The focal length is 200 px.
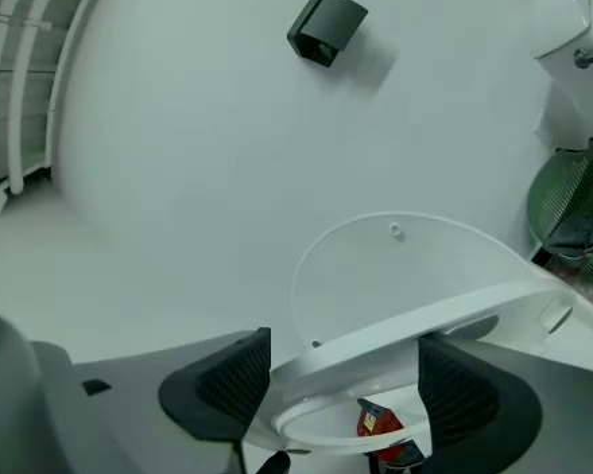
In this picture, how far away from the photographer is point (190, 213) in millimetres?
737

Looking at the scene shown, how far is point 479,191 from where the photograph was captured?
44.3 centimetres

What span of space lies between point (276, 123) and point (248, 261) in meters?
0.471

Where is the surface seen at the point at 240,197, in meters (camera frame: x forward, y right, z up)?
(0.657, -0.182, 0.126)

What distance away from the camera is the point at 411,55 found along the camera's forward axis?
373mm

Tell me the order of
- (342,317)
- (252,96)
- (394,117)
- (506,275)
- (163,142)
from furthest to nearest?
(163,142) → (252,96) → (394,117) → (342,317) → (506,275)

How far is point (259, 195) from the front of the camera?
25.11 inches

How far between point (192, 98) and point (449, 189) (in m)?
0.854

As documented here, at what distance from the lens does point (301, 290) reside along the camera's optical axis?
336mm

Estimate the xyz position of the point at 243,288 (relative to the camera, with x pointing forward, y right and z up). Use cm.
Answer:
(80.1, -21.2, -20.2)

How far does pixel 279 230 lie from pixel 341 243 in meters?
0.398

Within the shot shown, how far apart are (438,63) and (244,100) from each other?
1.834 feet

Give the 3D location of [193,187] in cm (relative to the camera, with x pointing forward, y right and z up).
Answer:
(69.5, -36.5, 16.8)

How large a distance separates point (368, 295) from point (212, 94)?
0.705m

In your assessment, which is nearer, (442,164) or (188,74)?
(442,164)

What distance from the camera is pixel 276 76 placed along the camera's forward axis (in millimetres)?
492

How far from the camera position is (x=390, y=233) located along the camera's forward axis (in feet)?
0.820

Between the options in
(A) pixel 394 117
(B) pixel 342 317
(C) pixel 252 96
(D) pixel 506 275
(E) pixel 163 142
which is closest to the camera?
(D) pixel 506 275

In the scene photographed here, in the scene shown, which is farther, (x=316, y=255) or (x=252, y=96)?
(x=252, y=96)

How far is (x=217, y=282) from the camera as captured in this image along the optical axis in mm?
827

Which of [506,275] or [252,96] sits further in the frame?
[252,96]

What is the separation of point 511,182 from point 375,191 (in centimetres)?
44.6

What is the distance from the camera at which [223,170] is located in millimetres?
640
